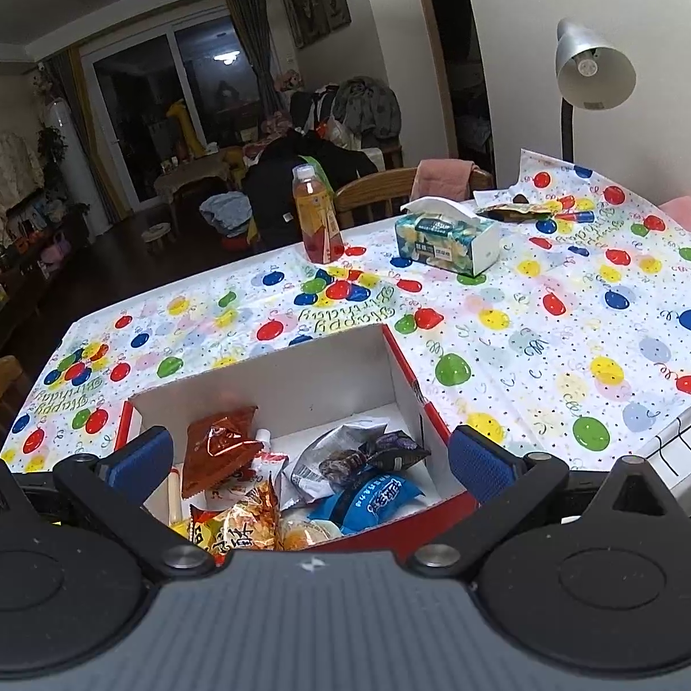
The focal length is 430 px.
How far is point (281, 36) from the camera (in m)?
4.122
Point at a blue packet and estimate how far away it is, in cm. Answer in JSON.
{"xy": [371, 502], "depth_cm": 33.3}
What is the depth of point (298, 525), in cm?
33.3
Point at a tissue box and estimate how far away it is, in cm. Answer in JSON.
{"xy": [464, 246], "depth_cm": 61.8}
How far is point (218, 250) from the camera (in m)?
3.002
